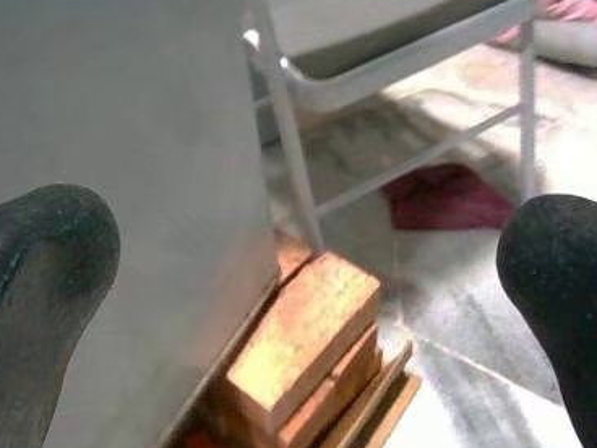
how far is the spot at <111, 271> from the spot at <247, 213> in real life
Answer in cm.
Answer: 57.1 cm.
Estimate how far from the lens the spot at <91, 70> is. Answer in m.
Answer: 0.412 m.
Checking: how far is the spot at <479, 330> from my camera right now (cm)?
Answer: 97.4 cm.
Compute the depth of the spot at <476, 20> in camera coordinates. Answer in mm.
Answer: 830 mm.
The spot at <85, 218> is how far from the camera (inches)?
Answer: 3.6 in.
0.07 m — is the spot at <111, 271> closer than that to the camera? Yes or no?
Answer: No.
